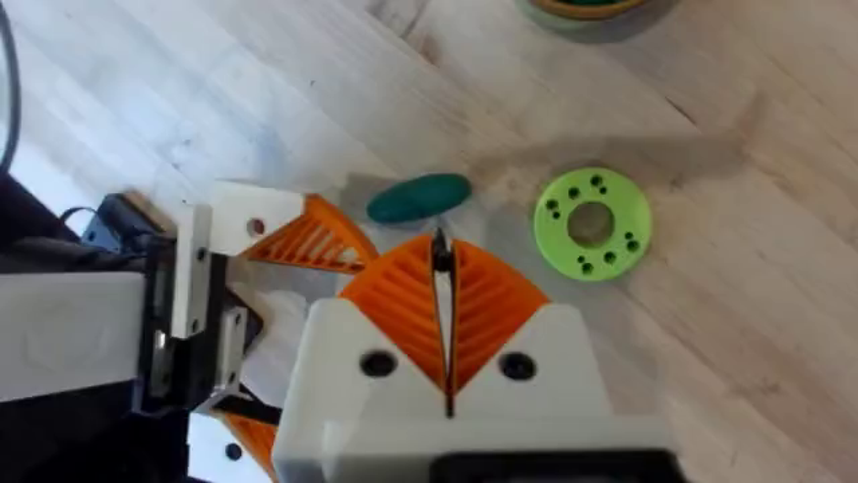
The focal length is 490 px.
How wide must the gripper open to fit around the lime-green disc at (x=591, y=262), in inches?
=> approximately 3.4 inches
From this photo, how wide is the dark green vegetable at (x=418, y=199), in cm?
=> approximately 3.2 centimeters
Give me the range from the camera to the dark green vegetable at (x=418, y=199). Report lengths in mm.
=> approximately 397 millimeters
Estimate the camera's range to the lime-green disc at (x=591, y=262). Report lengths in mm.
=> approximately 384 millimeters
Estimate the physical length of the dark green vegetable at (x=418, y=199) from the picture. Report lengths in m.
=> approximately 0.088 meters
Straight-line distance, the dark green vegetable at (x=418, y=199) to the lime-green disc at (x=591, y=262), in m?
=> approximately 0.145 meters
